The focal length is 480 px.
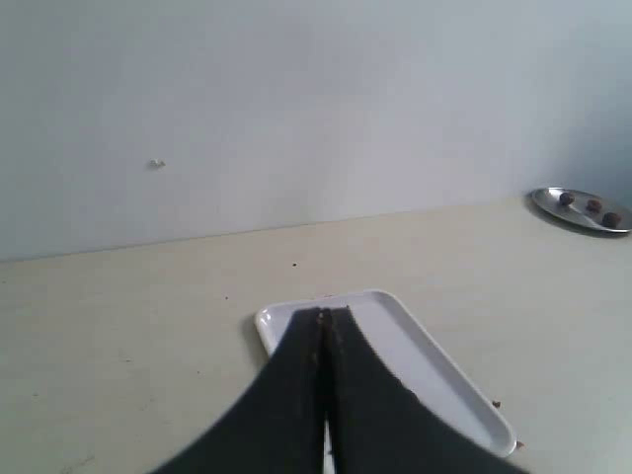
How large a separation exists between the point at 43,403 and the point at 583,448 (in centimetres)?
50.6

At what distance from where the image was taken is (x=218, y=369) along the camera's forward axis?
1.657ft

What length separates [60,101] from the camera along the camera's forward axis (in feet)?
1.862

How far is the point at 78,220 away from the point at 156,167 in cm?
12.2

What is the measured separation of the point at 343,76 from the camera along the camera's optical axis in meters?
0.705

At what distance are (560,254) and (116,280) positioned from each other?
2.293ft

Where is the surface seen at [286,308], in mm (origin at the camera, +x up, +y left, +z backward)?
(-117, 34, -604)

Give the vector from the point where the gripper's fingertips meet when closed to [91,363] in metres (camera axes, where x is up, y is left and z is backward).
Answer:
(-0.118, 0.226, -0.374)

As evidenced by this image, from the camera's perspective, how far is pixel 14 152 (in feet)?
1.880

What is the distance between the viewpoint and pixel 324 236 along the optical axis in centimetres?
79.3

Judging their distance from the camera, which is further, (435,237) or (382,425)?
(435,237)

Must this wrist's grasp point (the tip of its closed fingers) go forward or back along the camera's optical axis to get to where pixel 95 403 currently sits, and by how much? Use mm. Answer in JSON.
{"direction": "forward", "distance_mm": 332}

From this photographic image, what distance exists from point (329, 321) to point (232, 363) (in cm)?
43.8

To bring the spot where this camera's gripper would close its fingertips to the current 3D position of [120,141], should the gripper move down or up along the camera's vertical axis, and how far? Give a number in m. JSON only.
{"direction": "up", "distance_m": 0.125}

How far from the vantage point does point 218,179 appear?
2.313 ft

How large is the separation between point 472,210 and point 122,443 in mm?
741

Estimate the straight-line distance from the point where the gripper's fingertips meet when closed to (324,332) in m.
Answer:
0.020

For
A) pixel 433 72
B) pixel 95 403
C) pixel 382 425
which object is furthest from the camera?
pixel 433 72

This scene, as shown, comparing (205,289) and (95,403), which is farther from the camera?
(205,289)

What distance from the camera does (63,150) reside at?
1.954 feet

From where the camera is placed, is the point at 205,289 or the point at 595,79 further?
the point at 595,79

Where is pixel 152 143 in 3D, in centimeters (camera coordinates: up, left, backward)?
(9.3, 21.1, -63.8)

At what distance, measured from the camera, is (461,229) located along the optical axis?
87.1cm

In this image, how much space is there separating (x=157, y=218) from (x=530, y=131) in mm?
701

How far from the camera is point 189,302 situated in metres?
0.597

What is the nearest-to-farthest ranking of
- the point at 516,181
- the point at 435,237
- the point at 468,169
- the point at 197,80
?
the point at 197,80 → the point at 435,237 → the point at 468,169 → the point at 516,181

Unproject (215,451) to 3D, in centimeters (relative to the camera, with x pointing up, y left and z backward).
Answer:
(-3.1, 1.3, -6.3)
